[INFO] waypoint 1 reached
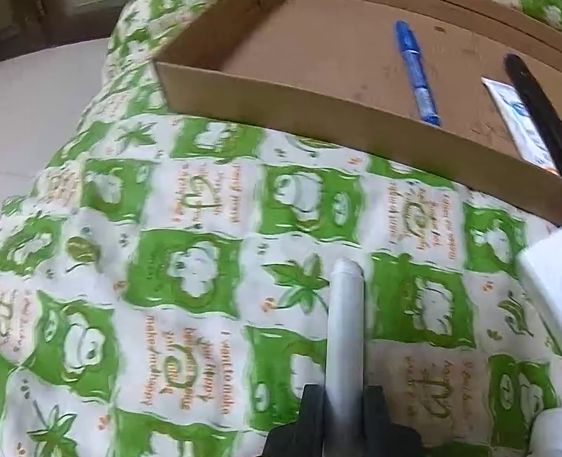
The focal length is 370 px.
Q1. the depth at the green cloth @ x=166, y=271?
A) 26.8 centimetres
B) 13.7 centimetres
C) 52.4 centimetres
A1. B)

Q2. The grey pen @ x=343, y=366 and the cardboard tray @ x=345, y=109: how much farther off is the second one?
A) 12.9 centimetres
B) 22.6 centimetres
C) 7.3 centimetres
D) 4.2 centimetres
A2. D)

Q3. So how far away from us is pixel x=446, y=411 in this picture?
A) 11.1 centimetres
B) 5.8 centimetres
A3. A)

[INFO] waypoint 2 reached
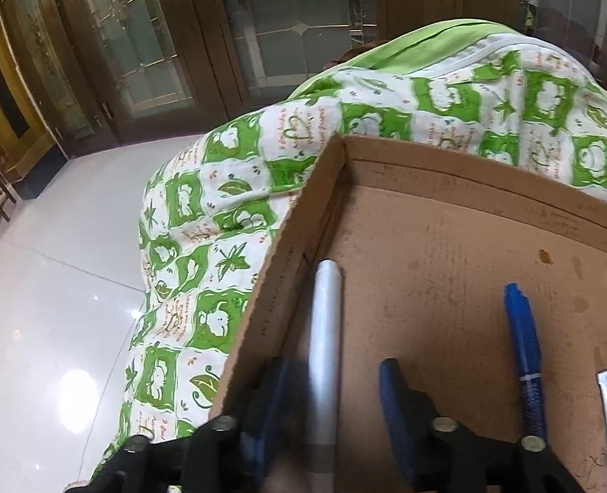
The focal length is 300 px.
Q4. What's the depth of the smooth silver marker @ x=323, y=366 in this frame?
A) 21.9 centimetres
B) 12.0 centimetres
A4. B)

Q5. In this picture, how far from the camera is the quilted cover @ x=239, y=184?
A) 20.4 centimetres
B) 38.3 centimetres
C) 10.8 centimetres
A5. A)

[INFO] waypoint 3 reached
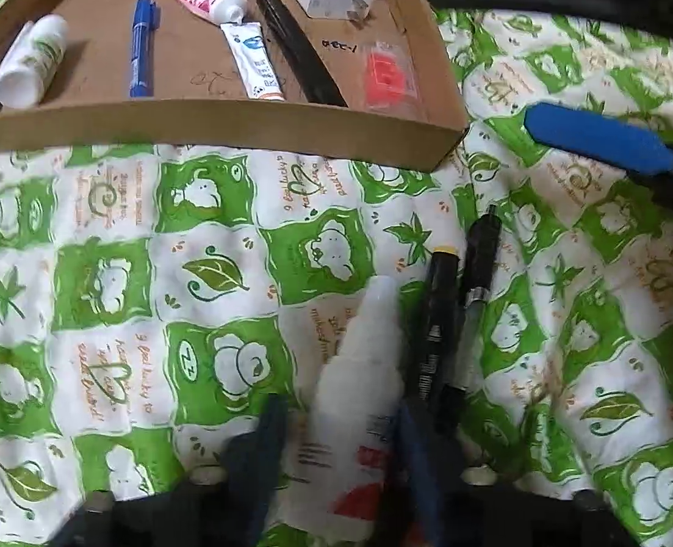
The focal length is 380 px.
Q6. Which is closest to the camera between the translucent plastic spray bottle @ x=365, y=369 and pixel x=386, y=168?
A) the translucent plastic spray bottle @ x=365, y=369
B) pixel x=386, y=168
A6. A)

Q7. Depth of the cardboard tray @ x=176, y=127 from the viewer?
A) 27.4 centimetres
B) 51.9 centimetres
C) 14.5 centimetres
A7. C)

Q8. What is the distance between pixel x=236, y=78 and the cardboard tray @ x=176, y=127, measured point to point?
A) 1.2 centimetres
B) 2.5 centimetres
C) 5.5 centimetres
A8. C)

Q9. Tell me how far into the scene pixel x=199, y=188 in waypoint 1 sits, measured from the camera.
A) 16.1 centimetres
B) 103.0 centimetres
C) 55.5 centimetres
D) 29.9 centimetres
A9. A)

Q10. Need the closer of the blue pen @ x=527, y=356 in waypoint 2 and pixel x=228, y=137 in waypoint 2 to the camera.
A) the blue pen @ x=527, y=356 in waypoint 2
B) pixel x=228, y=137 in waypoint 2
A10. A)

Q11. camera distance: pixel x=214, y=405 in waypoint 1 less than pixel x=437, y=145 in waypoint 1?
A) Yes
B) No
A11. A)

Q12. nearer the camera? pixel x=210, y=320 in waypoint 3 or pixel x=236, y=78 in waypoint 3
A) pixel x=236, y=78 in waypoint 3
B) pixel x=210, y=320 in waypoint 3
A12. B)

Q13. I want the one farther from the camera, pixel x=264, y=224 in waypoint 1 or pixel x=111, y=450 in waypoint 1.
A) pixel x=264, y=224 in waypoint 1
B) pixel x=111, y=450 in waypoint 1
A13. A)

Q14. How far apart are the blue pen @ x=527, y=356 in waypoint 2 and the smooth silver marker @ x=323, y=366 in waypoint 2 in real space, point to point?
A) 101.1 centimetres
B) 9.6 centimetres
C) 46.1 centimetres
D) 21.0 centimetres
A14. B)

